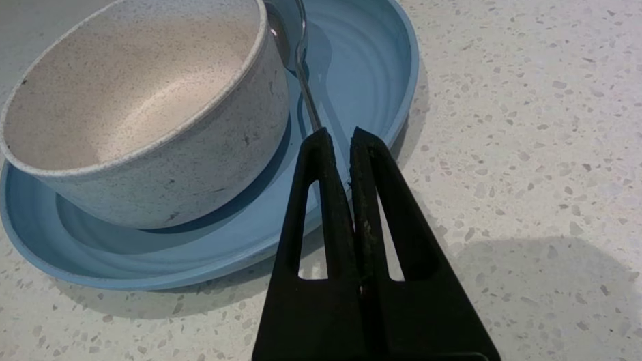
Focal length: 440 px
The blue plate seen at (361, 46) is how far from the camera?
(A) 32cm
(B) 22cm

(B)

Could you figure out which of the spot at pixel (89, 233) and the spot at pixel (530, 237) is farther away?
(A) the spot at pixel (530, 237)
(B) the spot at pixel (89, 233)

(B)

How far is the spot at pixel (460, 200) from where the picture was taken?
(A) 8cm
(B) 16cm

(B)

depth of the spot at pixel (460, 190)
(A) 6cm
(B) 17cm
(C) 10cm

(B)

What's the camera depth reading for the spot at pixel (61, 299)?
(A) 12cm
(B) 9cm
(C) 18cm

(C)

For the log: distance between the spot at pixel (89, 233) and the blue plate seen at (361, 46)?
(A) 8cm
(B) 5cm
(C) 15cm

(C)

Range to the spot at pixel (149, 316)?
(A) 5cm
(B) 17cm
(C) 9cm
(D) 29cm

(B)

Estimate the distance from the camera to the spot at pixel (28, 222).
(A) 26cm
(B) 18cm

(B)

